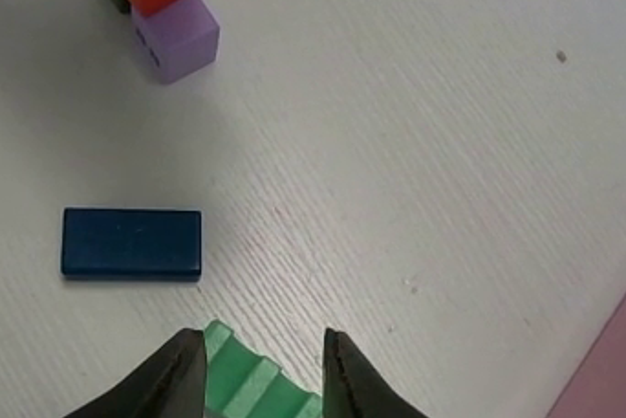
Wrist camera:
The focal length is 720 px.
Ranking the objects by how close they appear to the image's bottom edge, closest first, does the green block located at (253, 396) rank above the blue block located at (107, 244)?
Yes.
If I nudge the green block located at (253, 396) away from the blue block located at (107, 244), which way does it travel in the photo, left or right?
Right.
If arms enter from the left and right edges of the photo and the nearer arm always does the grasp, should the left arm take the blue block located at (107, 244)?
Yes.
